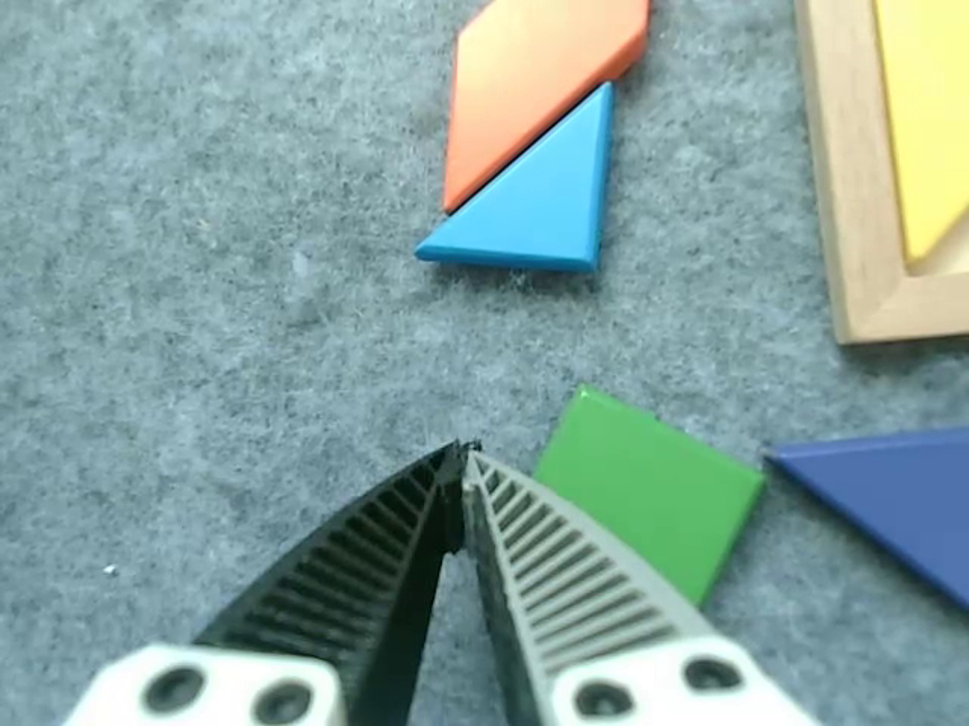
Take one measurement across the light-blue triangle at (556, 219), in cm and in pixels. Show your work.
Real size: about 2.5 cm
Endpoints: (509, 165), (597, 265)
Apparent size = sqrt((597 - 509)^2 + (265 - 165)^2) = 133 px
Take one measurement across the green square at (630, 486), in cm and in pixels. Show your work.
Real size: about 3.5 cm
Endpoints: (549, 445), (733, 540)
Apparent size = sqrt((733 - 549)^2 + (540 - 445)^2) = 207 px
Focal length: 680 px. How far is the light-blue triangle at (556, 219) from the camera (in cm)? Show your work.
Depth = focal length * real size / apparent size = 680 * 2.5 / 133 = 12.8 cm
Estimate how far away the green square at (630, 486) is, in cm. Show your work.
Depth = focal length * real size / apparent size = 680 * 3.5 / 207 = 11.5 cm
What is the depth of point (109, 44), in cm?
15.3
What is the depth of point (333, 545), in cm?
9.9
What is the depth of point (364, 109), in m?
0.140
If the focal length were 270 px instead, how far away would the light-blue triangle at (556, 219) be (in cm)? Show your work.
Depth = focal length * real size / apparent size = 270 * 2.5 / 133 = 5.1 cm
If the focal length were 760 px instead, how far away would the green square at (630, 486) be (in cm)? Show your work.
Depth = focal length * real size / apparent size = 760 * 3.5 / 207 = 12.9 cm
